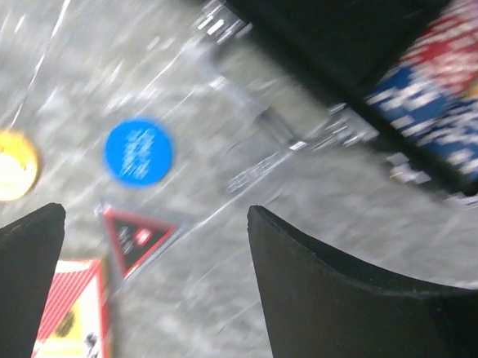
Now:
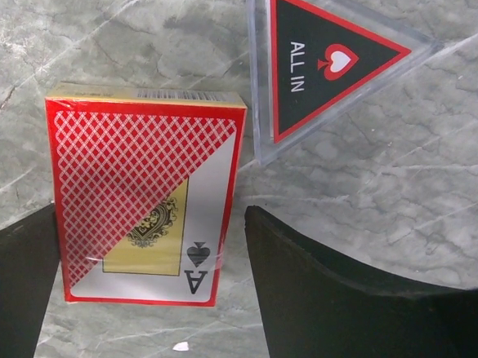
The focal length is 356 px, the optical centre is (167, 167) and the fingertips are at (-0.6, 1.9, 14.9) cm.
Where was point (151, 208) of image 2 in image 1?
[62, 317]
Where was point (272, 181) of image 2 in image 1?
[134, 298]
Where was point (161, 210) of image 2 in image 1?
[66, 319]
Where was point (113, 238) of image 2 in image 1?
[46, 333]
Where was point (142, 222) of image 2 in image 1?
[59, 325]
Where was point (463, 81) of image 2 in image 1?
[215, 236]
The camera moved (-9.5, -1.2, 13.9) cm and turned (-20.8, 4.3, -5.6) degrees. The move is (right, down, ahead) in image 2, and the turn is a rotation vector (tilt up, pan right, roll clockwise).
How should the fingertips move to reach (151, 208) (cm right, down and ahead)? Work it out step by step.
In image 1: (62, 317)
Lens distortion: small
With the camera's turn undone = (62, 317) rotated by (20.8, -4.3, 5.6) degrees = (34, 170)
Disparity in x = 34 - 151 = -117 px
Pixels from centre = 34 - 167 = -133 px
Depth = (focal length · move right - pixels from centre · move ahead) / disparity = (356 · (-9.5) - (-133) · 13.9) / (-117) = (-3382 - (-1848.7)) / (-117) = -1533.3 / (-117) = 13.1 cm
Right of the camera = (x - centre x) · depth / focal length = (151 - 167) · 13.1 / 356 = -0.6 cm
Down from the camera = (y - centre y) · depth / focal length = (208 - 167) · 13.1 / 356 = 1.5 cm
Offset = (right, down, depth) - fingertips = (-0.6, 1.5, 13.1) - (-0.6, 1.9, 14.9) = (0.0, -0.4, -1.8) cm
Between the fingers? maybe
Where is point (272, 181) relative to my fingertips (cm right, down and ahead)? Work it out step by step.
In image 1: (134, 298)
Lens distortion: small
With the camera's turn undone = (134, 298) rotated by (20.8, -4.3, 5.6) degrees = (104, 159)
Disparity in x = 104 - 272 = -168 px
Pixels from centre = 104 - 167 = -63 px
Depth = (focal length · move right - pixels from centre · move ahead) / disparity = (356 · (-9.5) - (-63) · 13.9) / (-168) = (-3382 - (-875.7)) / (-168) = -2506.3 / (-168) = 14.9 cm
Right of the camera = (x - centre x) · depth / focal length = (272 - 167) · 14.9 / 356 = 4.4 cm
Down from the camera = (y - centre y) · depth / focal length = (181 - 167) · 14.9 / 356 = 0.6 cm
Offset = (right, down, depth) - fingertips = (4.4, 0.6, 14.9) - (-0.6, 1.9, 14.9) = (5.0, -1.3, 0.0) cm
Between the fingers? maybe
